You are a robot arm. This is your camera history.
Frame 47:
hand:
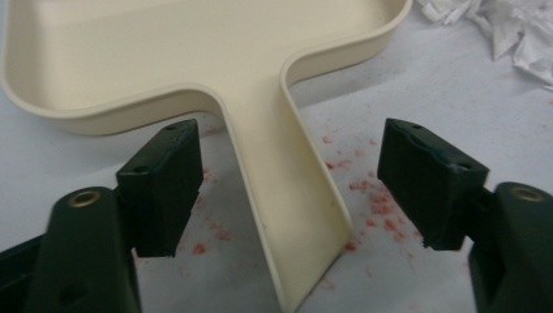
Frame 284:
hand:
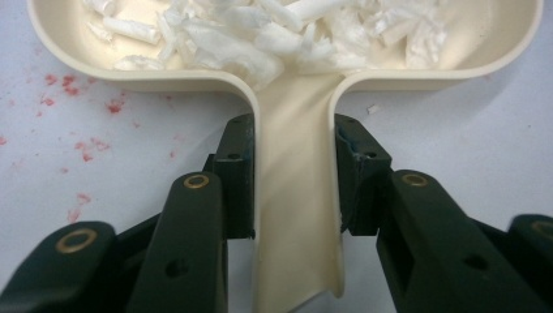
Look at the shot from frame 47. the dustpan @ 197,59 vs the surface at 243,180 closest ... surface at 243,180
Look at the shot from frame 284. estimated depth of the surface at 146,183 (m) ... 0.107
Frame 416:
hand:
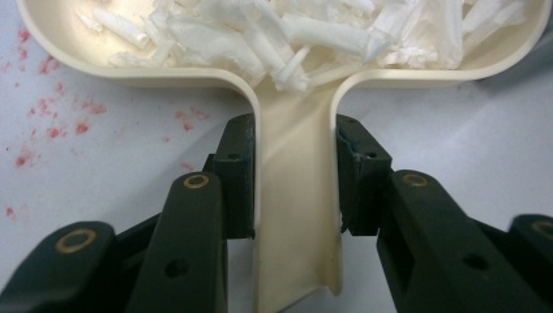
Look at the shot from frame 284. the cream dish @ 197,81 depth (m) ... 0.087
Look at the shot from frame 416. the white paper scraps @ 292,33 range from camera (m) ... 0.084
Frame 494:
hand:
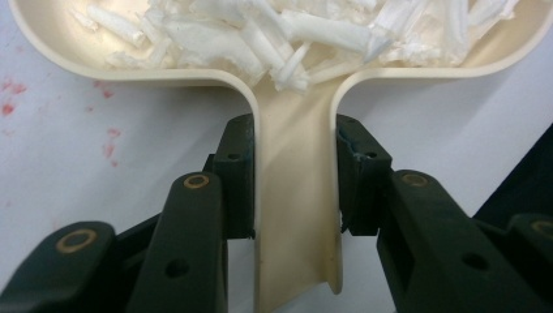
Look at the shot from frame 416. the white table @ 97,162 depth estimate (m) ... 0.107
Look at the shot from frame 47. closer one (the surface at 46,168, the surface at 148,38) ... surface at 46,168
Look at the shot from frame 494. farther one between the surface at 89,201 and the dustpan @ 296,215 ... surface at 89,201
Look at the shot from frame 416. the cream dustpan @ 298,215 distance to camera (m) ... 0.094
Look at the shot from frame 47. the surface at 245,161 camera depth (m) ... 0.111
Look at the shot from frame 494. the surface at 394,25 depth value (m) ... 0.087
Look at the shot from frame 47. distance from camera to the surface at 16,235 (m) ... 0.104
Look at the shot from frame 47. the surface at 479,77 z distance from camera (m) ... 0.131
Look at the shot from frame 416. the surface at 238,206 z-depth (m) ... 0.070
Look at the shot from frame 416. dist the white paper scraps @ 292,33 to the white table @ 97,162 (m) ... 0.086
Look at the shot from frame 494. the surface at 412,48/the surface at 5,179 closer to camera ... surface at 412,48
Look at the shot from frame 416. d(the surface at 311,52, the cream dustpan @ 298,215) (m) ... 0.053
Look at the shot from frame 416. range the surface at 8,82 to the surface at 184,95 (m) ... 0.067
